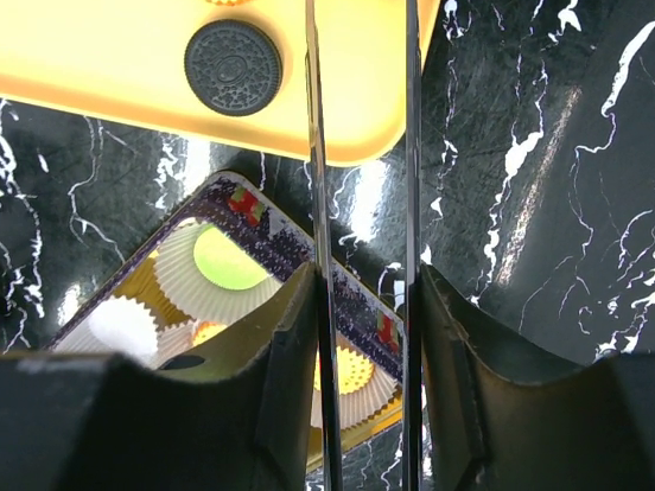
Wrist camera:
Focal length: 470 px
To get the orange tray @ column 96, row 18 out of the picture by the longest sideways route, do I slide it right or left? -> Right.
Is the black cookie in the direction the gripper goes when it moves right in the camera image? -> No.
Could the gripper sweep through the whole right half of the photo and hit the part of the orange tray @ column 96, row 18? -> No.
